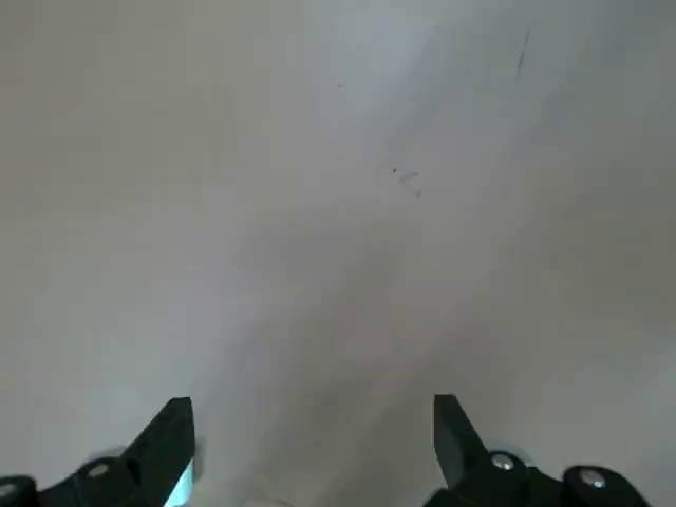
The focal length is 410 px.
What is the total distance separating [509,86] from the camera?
0.325 meters

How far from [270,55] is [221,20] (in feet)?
0.151

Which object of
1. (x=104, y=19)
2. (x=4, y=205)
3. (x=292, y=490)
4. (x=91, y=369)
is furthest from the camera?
(x=292, y=490)

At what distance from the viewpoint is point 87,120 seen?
0.337m

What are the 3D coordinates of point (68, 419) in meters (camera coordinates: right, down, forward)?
(-0.267, 0.162, 0.399)

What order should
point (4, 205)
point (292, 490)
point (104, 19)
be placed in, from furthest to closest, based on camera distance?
point (292, 490), point (4, 205), point (104, 19)

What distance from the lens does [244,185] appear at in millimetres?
347

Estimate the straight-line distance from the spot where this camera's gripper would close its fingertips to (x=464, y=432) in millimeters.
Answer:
62

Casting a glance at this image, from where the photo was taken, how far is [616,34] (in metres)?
0.315

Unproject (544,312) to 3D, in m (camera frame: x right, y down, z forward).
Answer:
(0.184, 0.051, 0.366)

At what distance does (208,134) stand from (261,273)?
125mm

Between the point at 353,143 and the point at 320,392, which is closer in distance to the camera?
the point at 353,143

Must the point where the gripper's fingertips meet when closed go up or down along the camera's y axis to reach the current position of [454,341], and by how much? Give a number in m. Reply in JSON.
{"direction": "down", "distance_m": 0.025}

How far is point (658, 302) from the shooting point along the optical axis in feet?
1.186

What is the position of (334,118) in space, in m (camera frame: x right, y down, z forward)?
(-0.004, -0.111, 0.333)

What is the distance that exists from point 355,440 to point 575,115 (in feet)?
1.149

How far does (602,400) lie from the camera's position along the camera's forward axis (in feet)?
1.258

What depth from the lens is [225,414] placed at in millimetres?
395

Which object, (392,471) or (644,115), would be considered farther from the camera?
(392,471)

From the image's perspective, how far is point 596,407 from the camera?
0.385 m

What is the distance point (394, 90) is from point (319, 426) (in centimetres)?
31.3

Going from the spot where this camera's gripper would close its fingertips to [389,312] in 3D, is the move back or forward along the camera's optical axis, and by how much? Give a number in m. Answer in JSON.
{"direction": "forward", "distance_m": 0.213}

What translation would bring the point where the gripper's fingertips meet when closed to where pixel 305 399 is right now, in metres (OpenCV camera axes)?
(-0.024, 0.084, 0.234)

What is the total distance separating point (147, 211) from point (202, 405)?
190 millimetres

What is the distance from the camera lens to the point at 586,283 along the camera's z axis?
14.14 inches

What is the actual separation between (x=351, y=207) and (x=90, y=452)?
358mm
